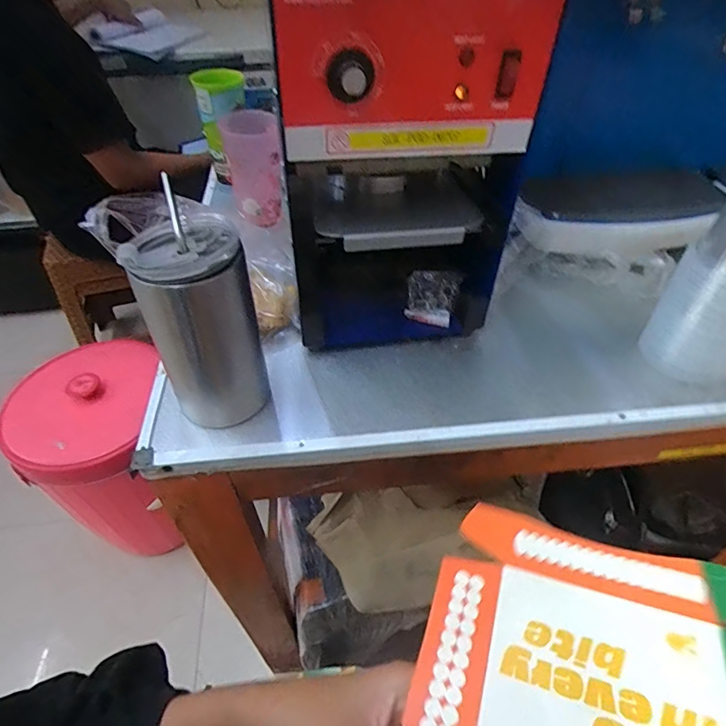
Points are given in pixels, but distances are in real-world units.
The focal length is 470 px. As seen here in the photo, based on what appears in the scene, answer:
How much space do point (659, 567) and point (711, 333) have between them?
28.7 centimetres

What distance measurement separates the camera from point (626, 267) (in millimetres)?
571

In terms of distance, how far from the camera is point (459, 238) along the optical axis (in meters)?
0.428

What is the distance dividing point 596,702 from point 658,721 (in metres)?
0.026

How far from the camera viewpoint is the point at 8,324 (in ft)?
7.069

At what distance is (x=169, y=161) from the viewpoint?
4.314ft

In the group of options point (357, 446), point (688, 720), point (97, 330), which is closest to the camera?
point (688, 720)

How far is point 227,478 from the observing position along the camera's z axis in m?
0.449

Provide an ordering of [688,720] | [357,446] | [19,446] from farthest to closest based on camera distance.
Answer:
[19,446]
[357,446]
[688,720]

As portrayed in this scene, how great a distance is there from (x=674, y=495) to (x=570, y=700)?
1022 mm

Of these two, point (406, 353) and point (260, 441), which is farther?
point (406, 353)

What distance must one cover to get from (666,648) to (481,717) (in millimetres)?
101

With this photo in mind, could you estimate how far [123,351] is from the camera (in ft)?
3.456

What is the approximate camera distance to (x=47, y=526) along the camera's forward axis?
135.7cm

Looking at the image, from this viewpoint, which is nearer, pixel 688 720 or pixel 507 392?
pixel 688 720

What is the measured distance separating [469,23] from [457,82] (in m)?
0.035

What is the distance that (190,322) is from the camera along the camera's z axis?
0.368m

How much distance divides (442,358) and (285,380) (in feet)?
0.553

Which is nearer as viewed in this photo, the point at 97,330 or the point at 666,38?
the point at 666,38

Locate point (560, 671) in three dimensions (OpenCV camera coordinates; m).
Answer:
(0.099, 0.156, 0.237)

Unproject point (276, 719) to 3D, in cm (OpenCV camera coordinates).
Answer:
(-4.5, 18.5, 24.4)

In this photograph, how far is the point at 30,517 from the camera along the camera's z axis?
1358 mm

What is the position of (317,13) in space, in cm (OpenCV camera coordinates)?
(-2.8, -21.8, 29.3)
